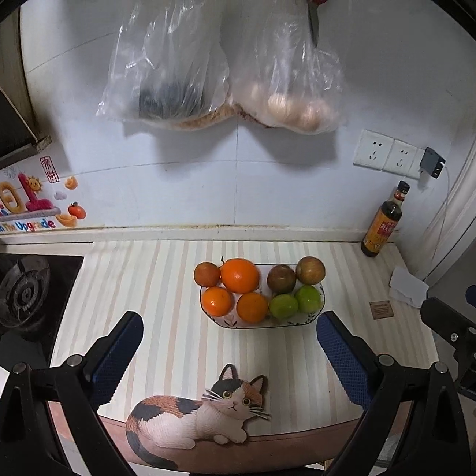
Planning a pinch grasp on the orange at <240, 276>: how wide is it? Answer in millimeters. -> 79 millimeters.
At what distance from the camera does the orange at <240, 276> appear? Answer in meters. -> 0.443 meters.
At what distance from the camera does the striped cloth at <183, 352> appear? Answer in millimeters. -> 406 millimeters.
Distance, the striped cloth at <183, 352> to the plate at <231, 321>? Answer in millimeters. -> 119 millimeters.
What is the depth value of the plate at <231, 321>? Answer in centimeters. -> 44.2 centimeters.
